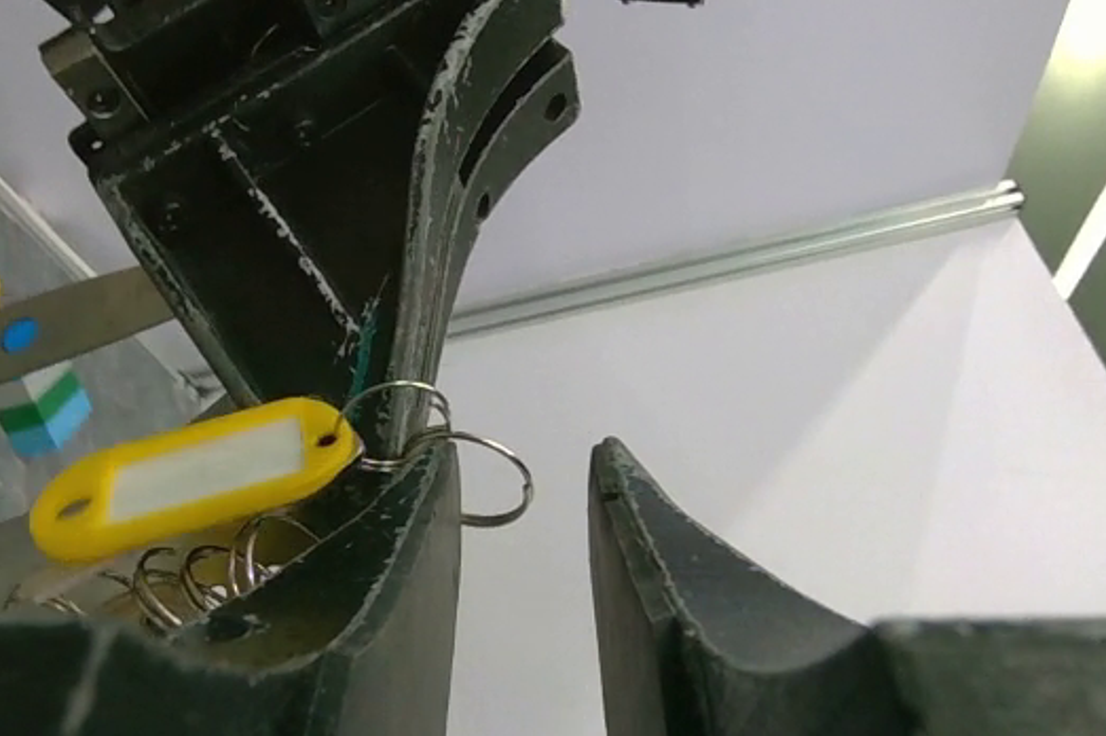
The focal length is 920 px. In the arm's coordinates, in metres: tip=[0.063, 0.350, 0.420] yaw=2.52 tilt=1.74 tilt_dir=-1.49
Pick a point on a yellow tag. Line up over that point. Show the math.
Yellow tag: at (204, 474)
Going straight down, the gripper lands at: (194, 535)
Offset right in the picture ≈ -0.012 m
Offset up in the picture ≈ -0.007 m (as if seen from straight overhead; perspective puts the point's pixel above the landing spot)
Picture right, in the arm's axes = (cos(yaw), sin(yaw)) = (cos(2.52), sin(2.52)) = (-0.813, 0.582)
Picture up, in the arm's axes = (-sin(yaw), cos(yaw)) = (-0.582, -0.813)
Move = offset right · picture right + offset up · picture up = -0.012 · (-0.813, 0.582) + (-0.007) · (-0.582, -0.813) = (0.014, -0.001) m
New position = tip + move = (0.063, 0.350) + (0.014, -0.001) = (0.077, 0.349) m
Length of the move = √(0.014² + (-0.001)²) = 0.014 m
Lined up already (within 0.02 m)? 0.014 < 0.02, so yes
